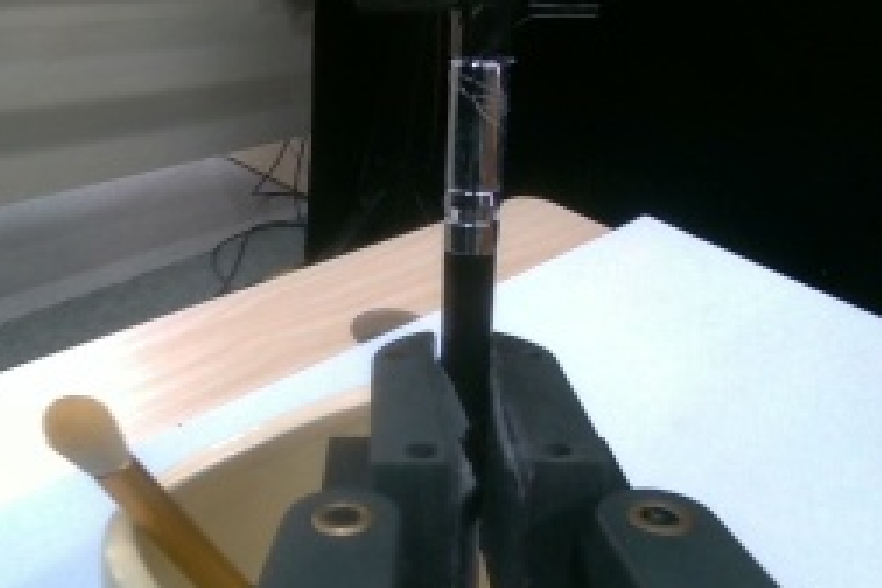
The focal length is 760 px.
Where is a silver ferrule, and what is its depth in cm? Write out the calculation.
Pixel: (481, 75)
Opposite edges: (473, 253), (479, 58)
Size in the image = √((479 − 473)² + (253 − 58)²) = 195 px
Actual size ≈ 2.3 cm
Depth = focal length × actual size / size in the image = 760 × 2.3 / 195 = 9.0 cm
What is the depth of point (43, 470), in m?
0.304
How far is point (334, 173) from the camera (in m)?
1.405
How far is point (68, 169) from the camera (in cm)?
138.4
